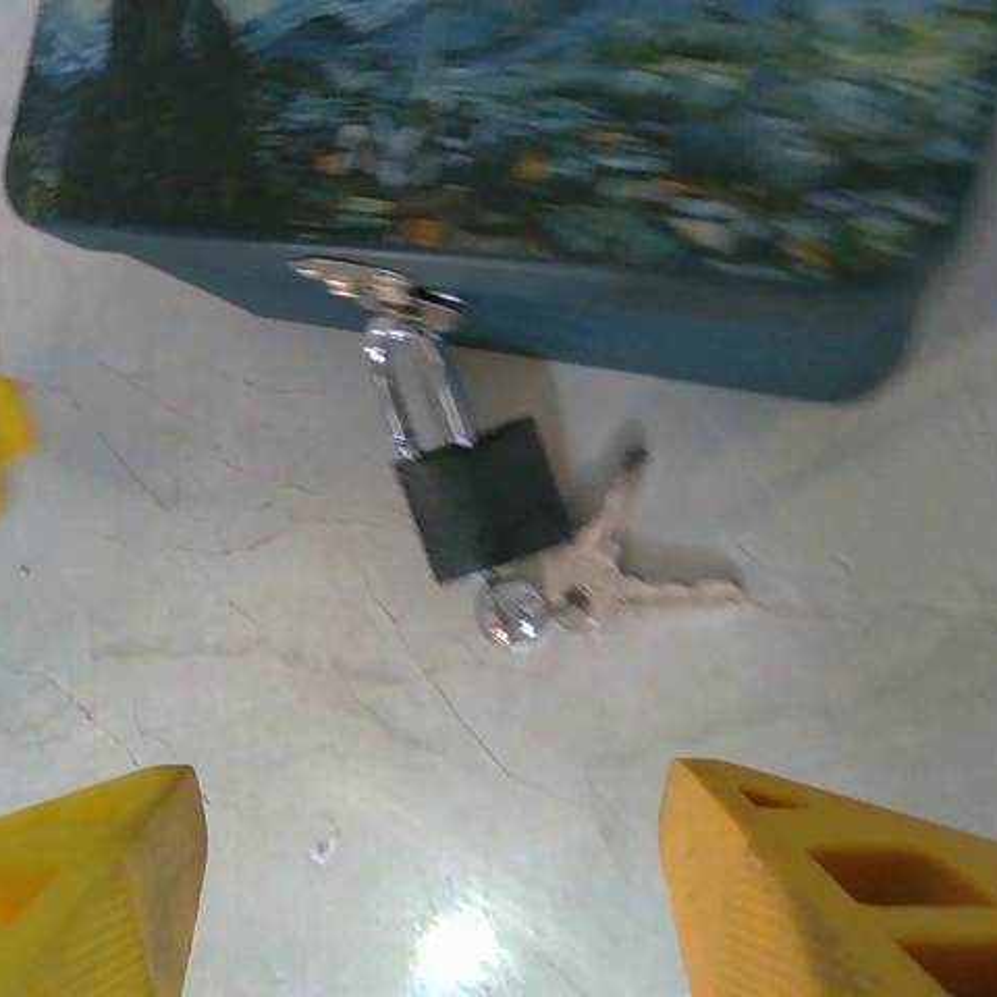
left or right to line up w/ the key @ (653, 588)?
[A] left
[B] right
[B] right
Given the gripper's current pointing direction, how far ahead of the fingertips is the key @ (653, 588)?
[A] 8 cm
[B] 1 cm
[C] 2 cm
[D] 4 cm
[A] 8 cm
